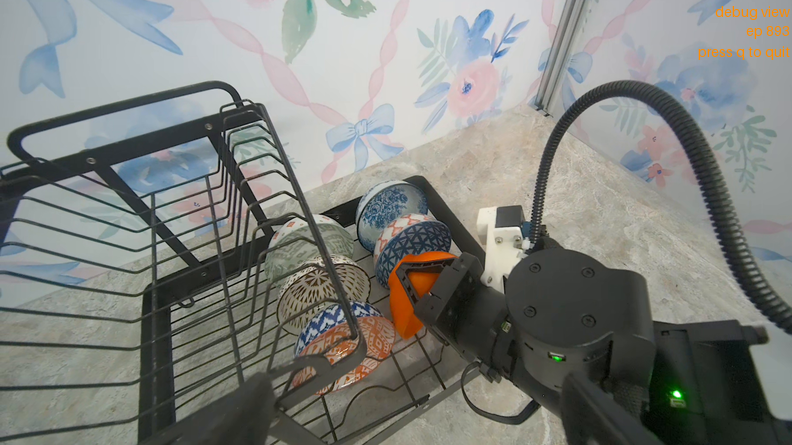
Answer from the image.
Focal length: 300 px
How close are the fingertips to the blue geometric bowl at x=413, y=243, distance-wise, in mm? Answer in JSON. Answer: {"answer_mm": 279}
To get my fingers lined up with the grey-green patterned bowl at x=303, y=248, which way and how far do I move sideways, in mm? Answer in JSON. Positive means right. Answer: {"right_mm": -139}
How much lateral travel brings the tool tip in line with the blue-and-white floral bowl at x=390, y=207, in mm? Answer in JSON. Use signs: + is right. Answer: {"right_mm": -36}
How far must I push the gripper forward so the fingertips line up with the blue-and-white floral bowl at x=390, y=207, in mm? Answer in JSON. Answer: {"answer_mm": 335}
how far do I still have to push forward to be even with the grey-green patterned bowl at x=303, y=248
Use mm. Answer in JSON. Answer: {"answer_mm": 254}
